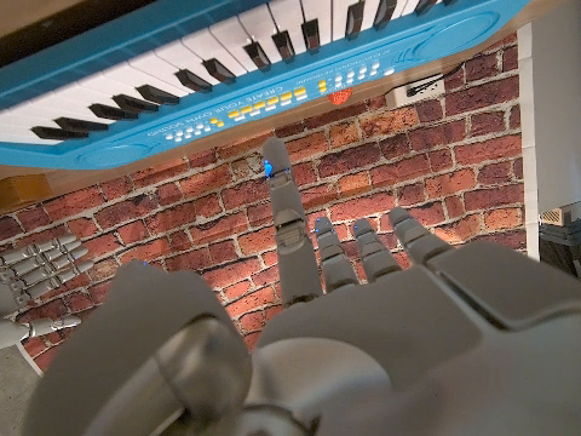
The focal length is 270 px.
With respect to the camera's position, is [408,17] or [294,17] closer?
[294,17]

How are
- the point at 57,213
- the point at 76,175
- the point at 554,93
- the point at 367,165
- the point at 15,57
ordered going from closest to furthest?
the point at 15,57 → the point at 76,175 → the point at 367,165 → the point at 57,213 → the point at 554,93

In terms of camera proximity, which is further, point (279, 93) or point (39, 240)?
point (39, 240)

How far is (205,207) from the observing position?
842mm

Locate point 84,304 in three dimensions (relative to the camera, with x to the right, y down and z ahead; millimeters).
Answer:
(-707, 275, 962)

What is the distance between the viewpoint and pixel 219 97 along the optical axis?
0.730ft

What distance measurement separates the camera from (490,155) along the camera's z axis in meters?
0.77

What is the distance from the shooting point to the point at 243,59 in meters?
0.19

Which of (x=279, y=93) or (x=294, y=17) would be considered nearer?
(x=294, y=17)

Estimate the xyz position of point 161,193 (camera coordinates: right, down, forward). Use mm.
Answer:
(-402, -71, 872)

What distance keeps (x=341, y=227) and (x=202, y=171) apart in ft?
1.48

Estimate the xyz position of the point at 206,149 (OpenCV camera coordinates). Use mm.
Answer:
(-237, -178, 786)

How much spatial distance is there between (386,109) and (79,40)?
29.97 inches

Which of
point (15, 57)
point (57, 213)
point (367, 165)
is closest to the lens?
point (15, 57)

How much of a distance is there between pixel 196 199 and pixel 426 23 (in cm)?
76.7

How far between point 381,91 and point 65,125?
2.169ft

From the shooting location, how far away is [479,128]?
2.491 ft

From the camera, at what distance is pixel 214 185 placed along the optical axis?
0.83 metres

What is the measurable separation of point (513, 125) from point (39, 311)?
5.263ft

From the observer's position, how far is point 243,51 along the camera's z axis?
0.18 metres

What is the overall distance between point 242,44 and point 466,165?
0.83m

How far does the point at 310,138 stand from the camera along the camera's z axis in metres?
0.78

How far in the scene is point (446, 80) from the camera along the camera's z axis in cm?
74.2
